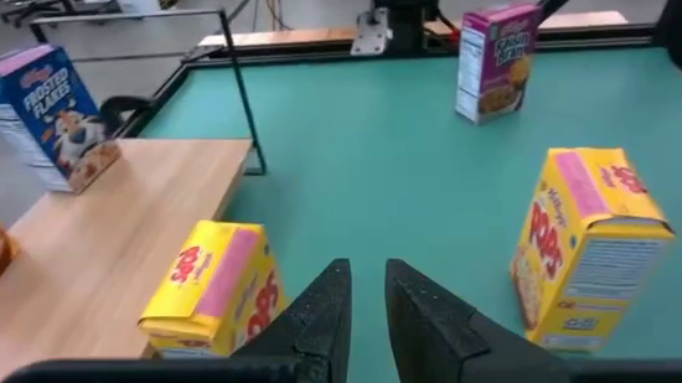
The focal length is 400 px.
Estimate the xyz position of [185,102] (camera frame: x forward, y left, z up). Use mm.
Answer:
(605, 236, 135)

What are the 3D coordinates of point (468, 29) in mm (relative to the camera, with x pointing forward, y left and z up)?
(444, -138, 176)

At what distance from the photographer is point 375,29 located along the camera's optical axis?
0.688 m

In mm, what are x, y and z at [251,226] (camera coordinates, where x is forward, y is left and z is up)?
(226, 51, -20)

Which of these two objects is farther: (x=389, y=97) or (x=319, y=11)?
(x=319, y=11)

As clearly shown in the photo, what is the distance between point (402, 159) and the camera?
454 mm

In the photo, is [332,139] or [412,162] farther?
[332,139]

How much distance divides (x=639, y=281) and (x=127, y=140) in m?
0.485

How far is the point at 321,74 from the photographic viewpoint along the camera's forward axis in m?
0.623

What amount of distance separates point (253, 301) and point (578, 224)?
177mm

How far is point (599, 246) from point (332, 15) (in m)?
3.372

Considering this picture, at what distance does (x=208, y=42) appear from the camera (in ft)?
2.546

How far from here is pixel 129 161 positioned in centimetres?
42.4

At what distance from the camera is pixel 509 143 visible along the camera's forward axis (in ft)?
1.495

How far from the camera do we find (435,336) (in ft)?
0.219

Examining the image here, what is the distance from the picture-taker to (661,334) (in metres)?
0.280

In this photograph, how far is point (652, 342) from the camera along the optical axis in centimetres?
27.6

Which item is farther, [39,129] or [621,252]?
[39,129]

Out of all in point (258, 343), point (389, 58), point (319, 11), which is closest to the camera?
point (258, 343)

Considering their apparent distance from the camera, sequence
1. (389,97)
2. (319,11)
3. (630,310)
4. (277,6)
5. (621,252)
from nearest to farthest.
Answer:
1. (621,252)
2. (630,310)
3. (389,97)
4. (277,6)
5. (319,11)

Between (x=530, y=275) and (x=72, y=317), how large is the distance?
0.328 m

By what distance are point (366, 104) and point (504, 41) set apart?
18.4 cm

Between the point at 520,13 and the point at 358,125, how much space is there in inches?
8.34
